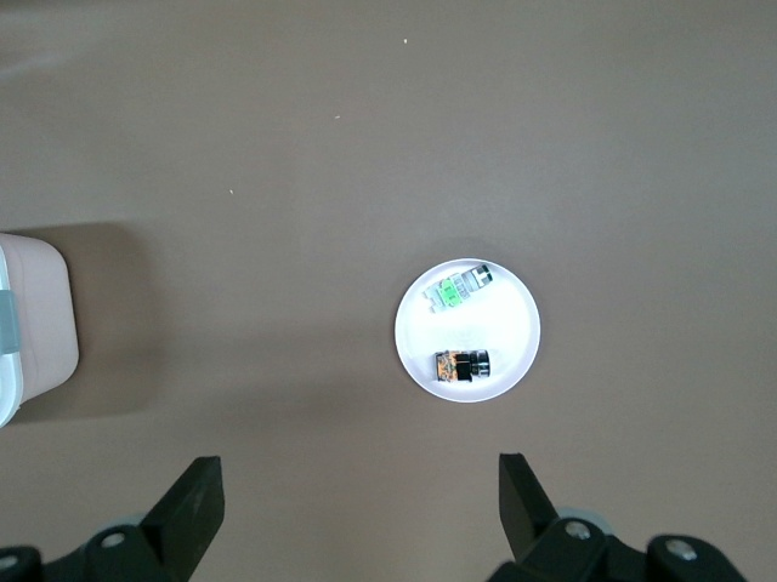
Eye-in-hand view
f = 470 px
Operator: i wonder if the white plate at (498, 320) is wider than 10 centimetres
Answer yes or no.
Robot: Yes
